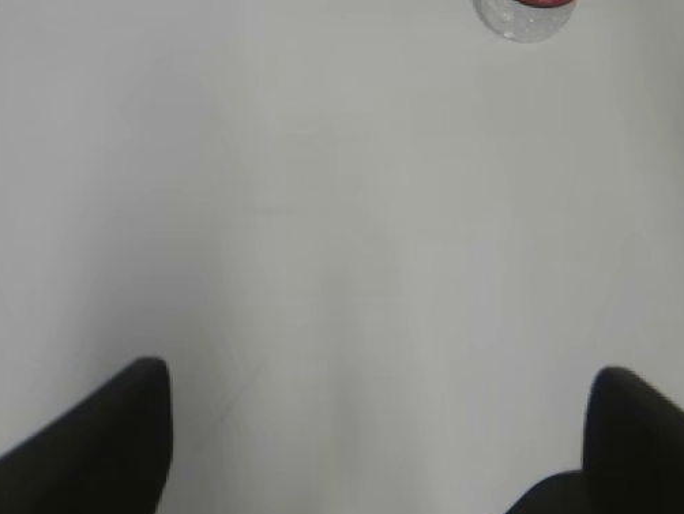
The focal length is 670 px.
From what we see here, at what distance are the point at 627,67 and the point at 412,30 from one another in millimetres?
141

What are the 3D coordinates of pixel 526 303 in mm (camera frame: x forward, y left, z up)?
(345, -96, -24)

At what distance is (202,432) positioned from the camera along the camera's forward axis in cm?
30.9

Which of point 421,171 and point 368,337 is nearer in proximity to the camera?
point 368,337

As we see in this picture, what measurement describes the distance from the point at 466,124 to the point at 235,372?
0.196m

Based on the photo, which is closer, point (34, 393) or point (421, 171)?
point (34, 393)

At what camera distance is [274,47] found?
1.347 feet

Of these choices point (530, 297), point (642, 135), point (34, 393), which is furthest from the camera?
point (642, 135)

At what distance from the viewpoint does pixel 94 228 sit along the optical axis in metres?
0.349

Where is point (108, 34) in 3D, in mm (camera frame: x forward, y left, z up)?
(406, 140, 134)

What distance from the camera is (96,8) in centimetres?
41.4

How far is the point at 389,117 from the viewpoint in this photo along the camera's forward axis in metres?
0.392

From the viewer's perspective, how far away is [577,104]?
0.405 m

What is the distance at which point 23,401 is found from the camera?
310mm

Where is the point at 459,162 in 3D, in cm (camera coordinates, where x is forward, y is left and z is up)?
(38.1, -6.8, 5.4)

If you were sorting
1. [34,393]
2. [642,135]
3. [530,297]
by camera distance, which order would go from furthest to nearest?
1. [642,135]
2. [530,297]
3. [34,393]

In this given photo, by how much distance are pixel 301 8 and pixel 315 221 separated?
0.517 feet

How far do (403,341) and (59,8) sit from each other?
0.291 m

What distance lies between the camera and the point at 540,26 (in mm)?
414

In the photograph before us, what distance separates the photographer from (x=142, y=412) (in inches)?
4.24

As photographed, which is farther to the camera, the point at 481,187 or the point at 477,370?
the point at 481,187

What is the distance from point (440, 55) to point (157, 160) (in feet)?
0.610

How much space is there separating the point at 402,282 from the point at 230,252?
9.0cm
